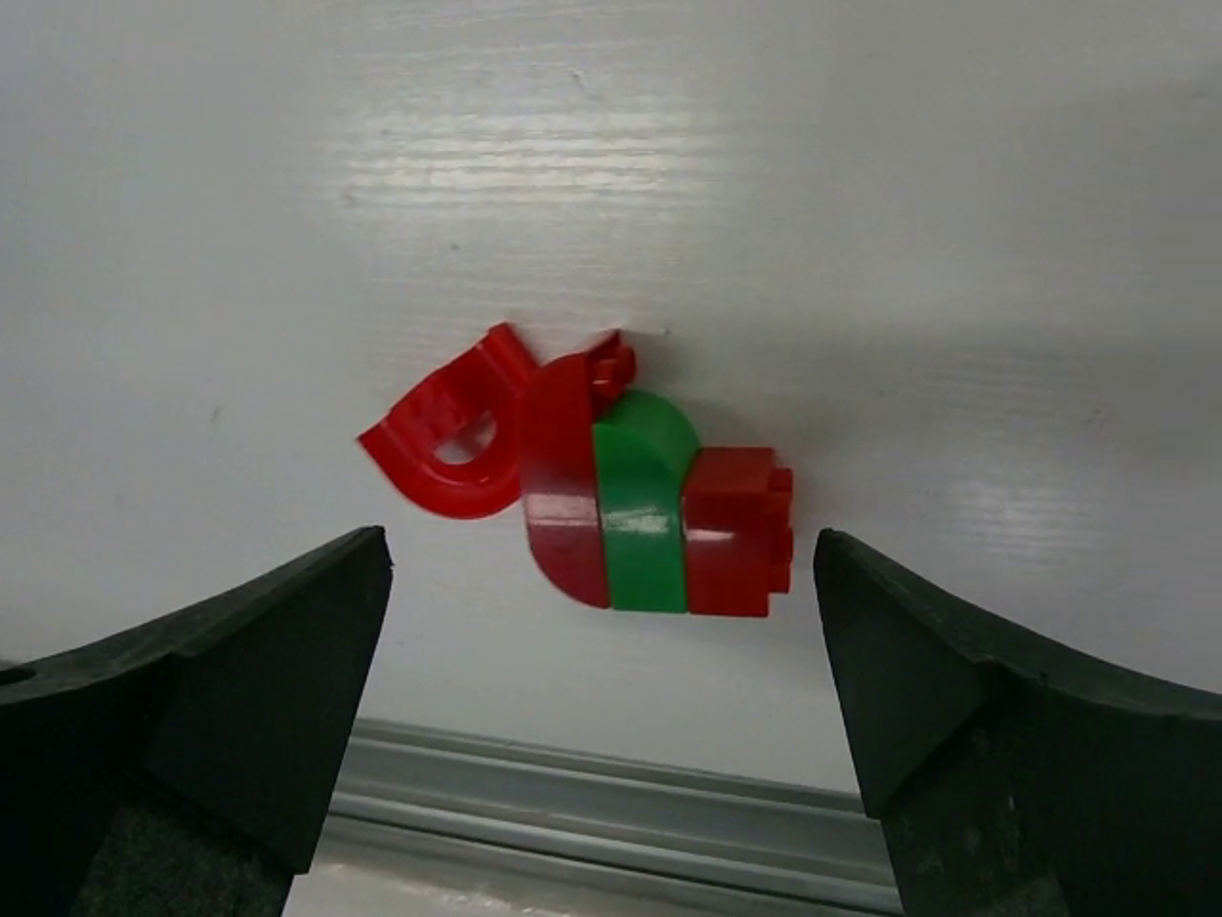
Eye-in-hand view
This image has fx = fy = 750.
(1) Would moving the red brick at pixel 736,533 leftward in the camera view bring it horizontally closer to the red arch?
[A] yes
[B] no
Solution: A
(2) If one person said the red arch is left of the red brick at pixel 736,533 and another said the red brick at pixel 736,533 is left of the red arch, which claim would be right, the second claim or the first claim?
[A] the first claim
[B] the second claim
Solution: A
